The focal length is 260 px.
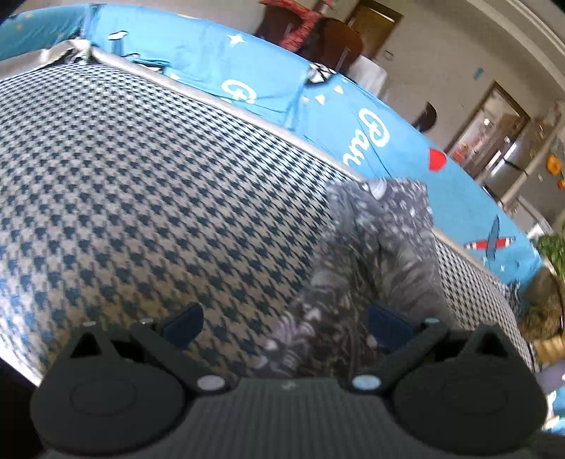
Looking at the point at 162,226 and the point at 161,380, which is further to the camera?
the point at 162,226

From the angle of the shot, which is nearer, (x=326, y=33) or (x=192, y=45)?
(x=192, y=45)

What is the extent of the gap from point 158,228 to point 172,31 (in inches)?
21.10

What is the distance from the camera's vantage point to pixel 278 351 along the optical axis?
0.194 metres

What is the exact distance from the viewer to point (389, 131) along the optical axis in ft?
1.661

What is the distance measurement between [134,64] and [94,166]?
0.398 meters

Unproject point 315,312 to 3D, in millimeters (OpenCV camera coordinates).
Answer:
(23, 60, 223)

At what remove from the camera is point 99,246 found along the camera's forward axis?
0.624ft

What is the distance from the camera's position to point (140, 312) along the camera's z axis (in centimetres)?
17.6

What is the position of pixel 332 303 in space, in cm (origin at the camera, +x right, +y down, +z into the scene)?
(4.0, 5.5, 23.8)

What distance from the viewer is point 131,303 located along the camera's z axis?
0.176 metres

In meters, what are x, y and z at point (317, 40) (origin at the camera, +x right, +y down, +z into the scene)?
(0.175, -1.219, 1.227)

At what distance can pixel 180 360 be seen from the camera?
6.7 cm

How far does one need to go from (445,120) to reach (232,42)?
3967 millimetres

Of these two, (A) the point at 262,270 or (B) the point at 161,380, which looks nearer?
(B) the point at 161,380

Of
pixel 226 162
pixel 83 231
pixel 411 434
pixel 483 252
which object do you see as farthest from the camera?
pixel 483 252

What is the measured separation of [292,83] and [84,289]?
1.689 feet

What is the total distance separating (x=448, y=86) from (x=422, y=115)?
5.604ft

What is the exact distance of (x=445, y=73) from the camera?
279.9cm

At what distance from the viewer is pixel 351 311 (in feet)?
0.836

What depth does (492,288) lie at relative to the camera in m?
0.552

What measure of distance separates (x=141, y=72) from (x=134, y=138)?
0.286 metres

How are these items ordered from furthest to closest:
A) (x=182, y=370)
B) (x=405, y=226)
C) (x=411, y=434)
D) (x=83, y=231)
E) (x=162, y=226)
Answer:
(x=405, y=226) → (x=162, y=226) → (x=83, y=231) → (x=182, y=370) → (x=411, y=434)
